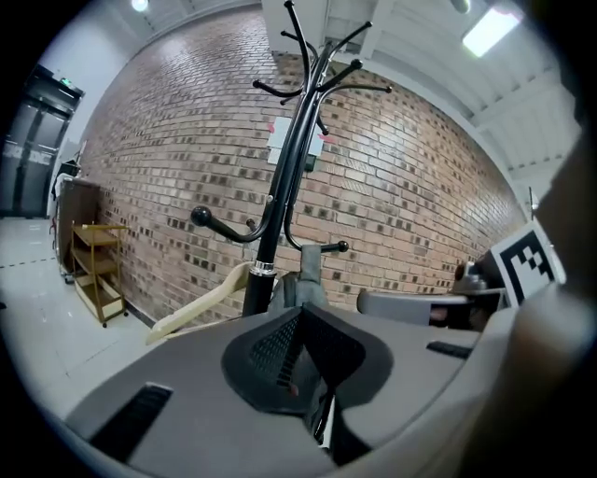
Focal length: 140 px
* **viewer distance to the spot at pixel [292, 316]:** 9.0 cm
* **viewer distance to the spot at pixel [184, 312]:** 20.0 cm
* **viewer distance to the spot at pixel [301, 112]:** 22.2 cm
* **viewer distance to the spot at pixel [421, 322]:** 8.1 cm
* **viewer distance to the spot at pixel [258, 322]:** 7.7 cm
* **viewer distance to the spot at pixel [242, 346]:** 5.3 cm
